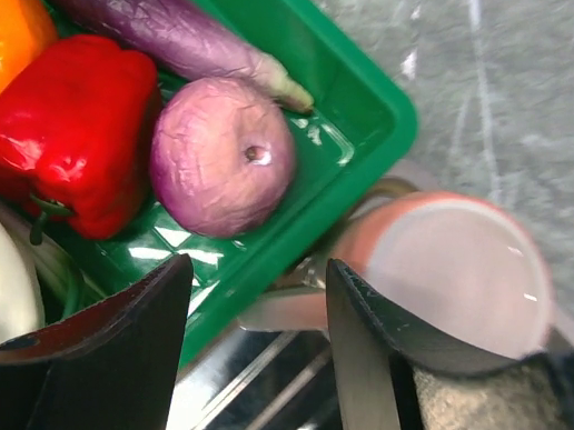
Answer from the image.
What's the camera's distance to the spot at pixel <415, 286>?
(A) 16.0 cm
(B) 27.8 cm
A
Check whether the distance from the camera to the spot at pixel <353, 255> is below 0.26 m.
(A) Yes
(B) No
A
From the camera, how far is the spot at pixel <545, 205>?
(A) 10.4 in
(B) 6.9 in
A
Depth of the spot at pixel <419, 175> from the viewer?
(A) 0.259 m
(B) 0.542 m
A
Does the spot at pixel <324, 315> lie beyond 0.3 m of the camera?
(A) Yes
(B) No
B
